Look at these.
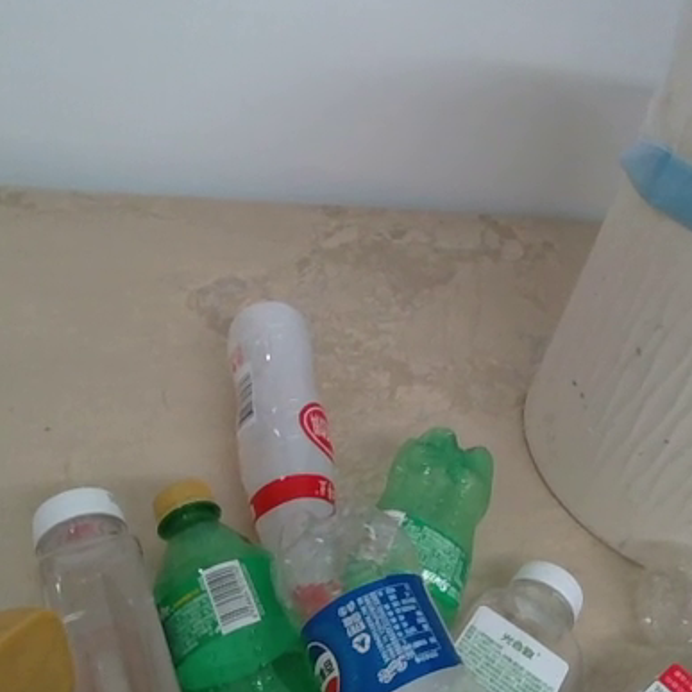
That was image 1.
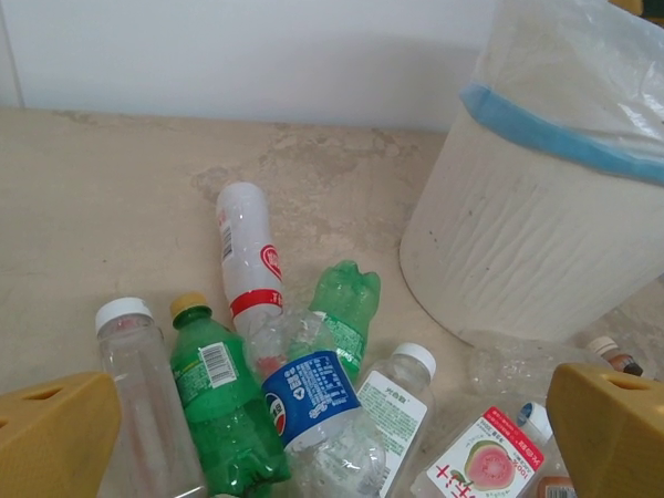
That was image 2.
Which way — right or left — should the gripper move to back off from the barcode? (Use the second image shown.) Right
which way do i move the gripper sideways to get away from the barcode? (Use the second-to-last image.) Right
